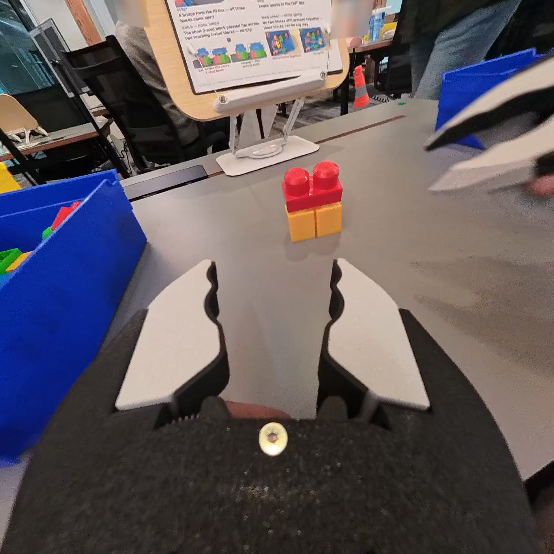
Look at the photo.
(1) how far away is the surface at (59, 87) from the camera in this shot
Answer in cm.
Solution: The depth is 202.4 cm.
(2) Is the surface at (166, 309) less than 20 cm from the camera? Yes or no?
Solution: yes
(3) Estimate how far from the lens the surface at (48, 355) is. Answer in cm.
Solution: I'd estimate 17.1 cm.
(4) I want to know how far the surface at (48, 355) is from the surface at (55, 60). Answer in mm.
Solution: They're about 2153 mm apart.
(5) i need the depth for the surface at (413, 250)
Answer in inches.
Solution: Depth: 10.1 in.
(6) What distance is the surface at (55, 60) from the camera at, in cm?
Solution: It's about 138.7 cm away.
